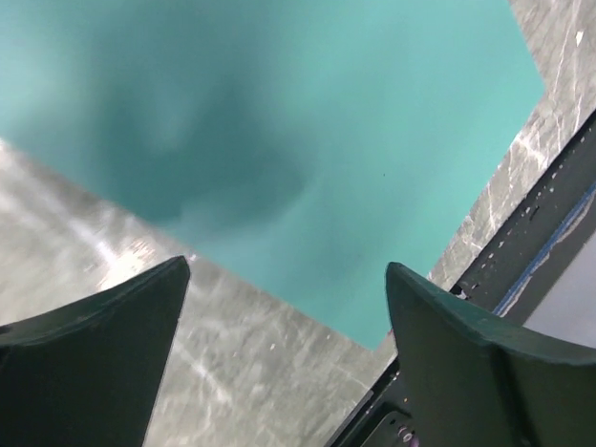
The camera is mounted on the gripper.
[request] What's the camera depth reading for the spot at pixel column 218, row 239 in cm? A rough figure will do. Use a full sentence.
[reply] The camera is separated from the spot at pixel column 218, row 239 by 21 cm.
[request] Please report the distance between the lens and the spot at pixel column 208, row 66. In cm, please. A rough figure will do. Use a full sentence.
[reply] From the lens, the spot at pixel column 208, row 66 is about 18 cm away.
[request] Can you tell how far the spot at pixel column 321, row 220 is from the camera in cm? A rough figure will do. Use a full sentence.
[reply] The estimated depth of the spot at pixel column 321, row 220 from the camera is 23 cm.
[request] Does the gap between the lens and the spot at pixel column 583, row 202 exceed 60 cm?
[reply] No
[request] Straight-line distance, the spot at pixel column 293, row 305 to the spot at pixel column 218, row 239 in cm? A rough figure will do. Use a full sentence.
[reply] Measured point to point, the spot at pixel column 293, row 305 and the spot at pixel column 218, row 239 are 7 cm apart.
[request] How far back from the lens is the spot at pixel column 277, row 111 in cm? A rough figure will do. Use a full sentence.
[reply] Along the camera's viewing axis, the spot at pixel column 277, row 111 is 20 cm out.
